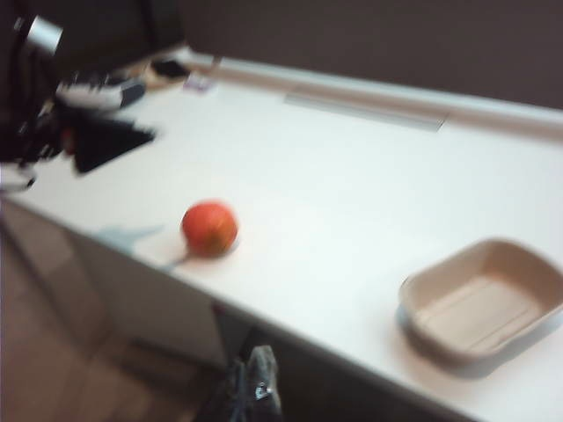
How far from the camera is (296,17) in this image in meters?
0.96

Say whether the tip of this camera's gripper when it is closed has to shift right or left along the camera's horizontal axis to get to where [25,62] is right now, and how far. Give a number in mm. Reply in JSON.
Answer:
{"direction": "left", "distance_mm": 217}

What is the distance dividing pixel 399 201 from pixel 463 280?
17.8 centimetres

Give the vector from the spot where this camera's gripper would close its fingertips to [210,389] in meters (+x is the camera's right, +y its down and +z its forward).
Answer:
(-0.206, 0.474, 1.044)

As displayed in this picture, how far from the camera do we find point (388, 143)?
2.543ft

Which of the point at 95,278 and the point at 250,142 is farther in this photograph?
the point at 95,278

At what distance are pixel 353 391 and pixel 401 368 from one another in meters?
0.79

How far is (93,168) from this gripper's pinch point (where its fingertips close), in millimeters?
316

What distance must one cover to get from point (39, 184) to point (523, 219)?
802 millimetres

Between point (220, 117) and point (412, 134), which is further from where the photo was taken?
point (220, 117)

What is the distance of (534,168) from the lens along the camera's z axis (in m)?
0.69

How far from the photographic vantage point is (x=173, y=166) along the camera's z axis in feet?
2.46

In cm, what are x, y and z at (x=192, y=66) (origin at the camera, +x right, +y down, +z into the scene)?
(-27.7, -42.1, 118.0)

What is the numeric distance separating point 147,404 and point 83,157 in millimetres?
994

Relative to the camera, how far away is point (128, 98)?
95.9 cm

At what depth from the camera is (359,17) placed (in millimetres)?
884

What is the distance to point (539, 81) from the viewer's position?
0.78 meters

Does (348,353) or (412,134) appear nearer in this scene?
(348,353)

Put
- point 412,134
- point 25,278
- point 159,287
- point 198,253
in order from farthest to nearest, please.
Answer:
point 25,278 > point 159,287 > point 412,134 > point 198,253

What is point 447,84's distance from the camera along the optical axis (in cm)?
88.0

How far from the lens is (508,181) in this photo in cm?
65.9

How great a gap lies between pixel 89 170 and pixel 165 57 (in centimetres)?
99.3

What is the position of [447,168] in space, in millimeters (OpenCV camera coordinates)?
(280, -72, 698)

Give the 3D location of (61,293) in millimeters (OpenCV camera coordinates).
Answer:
(-823, 305, 1468)

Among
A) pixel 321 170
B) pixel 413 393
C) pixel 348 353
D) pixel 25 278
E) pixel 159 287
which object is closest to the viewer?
pixel 413 393

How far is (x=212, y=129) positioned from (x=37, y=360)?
0.98 meters

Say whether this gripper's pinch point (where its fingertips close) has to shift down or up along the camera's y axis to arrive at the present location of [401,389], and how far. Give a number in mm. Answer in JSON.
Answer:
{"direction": "down", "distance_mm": 143}
